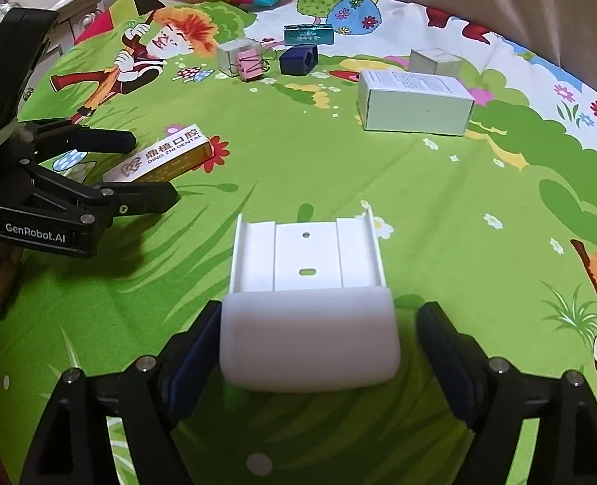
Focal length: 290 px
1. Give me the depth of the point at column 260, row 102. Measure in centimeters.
Approx. 23.5 centimeters.
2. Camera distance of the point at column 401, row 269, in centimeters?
Approx. 13.1 centimeters.
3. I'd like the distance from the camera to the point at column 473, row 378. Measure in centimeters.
Approx. 6.4 centimeters.
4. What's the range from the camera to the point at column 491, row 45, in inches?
Approx. 9.7 inches.
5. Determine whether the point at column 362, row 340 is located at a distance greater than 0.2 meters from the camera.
No.
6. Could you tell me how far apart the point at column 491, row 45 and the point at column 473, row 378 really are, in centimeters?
Approx. 39.0 centimeters.
